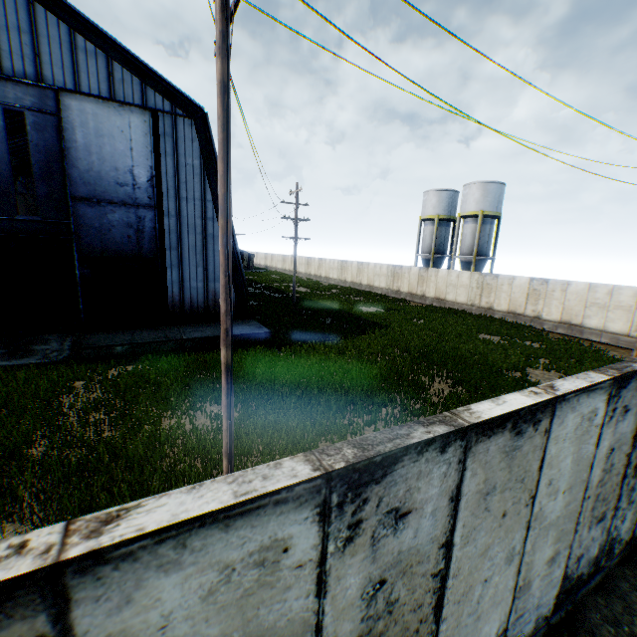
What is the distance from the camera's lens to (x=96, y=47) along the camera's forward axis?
13930 mm

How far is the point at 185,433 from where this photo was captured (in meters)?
8.39

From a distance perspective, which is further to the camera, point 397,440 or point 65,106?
point 65,106

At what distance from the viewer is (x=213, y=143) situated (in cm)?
1656

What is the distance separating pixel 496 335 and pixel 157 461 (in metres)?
20.6

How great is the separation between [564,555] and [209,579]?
4.69m

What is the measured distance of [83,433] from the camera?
779 centimetres

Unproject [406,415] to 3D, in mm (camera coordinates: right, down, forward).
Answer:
(2660, 2930, 9617)

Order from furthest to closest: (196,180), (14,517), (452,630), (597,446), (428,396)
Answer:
(196,180)
(428,396)
(14,517)
(597,446)
(452,630)

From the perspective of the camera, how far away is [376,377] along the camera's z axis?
12.4m

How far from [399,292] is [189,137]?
25.8 m

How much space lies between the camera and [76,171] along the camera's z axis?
14.5 metres

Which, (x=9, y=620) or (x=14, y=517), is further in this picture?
(x=14, y=517)

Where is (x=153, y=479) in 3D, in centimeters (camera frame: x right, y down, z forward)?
(-345, 337, 668)

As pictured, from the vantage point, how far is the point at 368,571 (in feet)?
7.13

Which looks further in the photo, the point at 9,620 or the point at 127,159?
the point at 127,159

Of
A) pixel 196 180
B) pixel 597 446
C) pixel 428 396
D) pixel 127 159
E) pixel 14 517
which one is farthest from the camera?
pixel 196 180

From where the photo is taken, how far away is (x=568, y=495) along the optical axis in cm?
364

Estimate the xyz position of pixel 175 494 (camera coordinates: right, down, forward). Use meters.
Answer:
(-0.71, 0.88, 1.59)

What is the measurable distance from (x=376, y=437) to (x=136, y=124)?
61.5 feet

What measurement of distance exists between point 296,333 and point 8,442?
1195cm

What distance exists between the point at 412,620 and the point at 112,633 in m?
2.30

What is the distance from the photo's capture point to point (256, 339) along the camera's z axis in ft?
53.5
